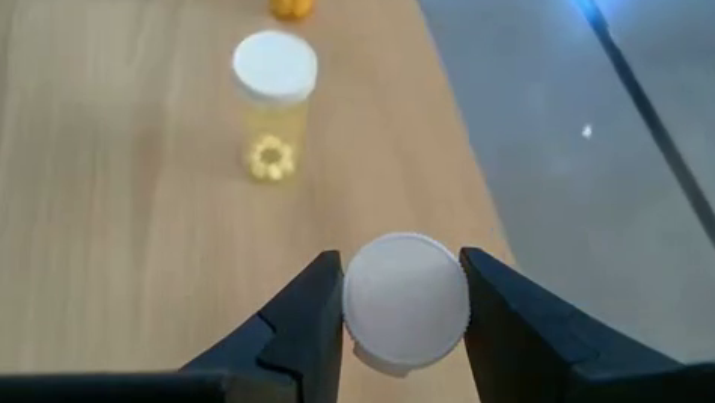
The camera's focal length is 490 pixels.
In the real scene, pixel <593, 6> and pixel <367, 168> are separated by 2.11 m, point to point.
The segment joining pixel <392, 384> and pixel <481, 264> has a length of 0.10 m.
Taking depth into account, pixel <388, 369> and pixel <355, 215> are 0.11 m apart.
Of pixel <593, 6> and pixel <481, 264>, the one in front from the camera's view is pixel <481, 264>.
The additional distance from the camera to pixel <367, 168>, beyond pixel <388, 369>, is 0.12 m.
As for pixel <355, 215> and pixel <500, 159>, the farther away is pixel <500, 159>.
The camera sees pixel <392, 384> at a depth of 0.18 m.
